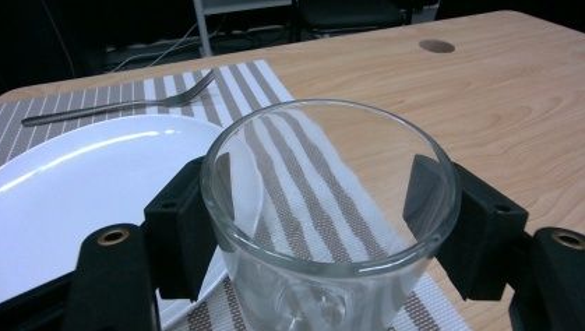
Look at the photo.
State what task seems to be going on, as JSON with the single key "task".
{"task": "setting the table"}

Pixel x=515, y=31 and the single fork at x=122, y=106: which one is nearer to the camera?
The single fork at x=122, y=106

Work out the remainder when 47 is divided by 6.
The remainder is 5.

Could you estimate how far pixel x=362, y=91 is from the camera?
33.6 centimetres

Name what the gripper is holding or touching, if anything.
A clear drinking glass

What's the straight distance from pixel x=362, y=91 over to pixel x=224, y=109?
15.2 centimetres

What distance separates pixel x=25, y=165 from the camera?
23.5 centimetres

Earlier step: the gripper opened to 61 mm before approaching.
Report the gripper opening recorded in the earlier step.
61 mm

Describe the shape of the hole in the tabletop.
Round

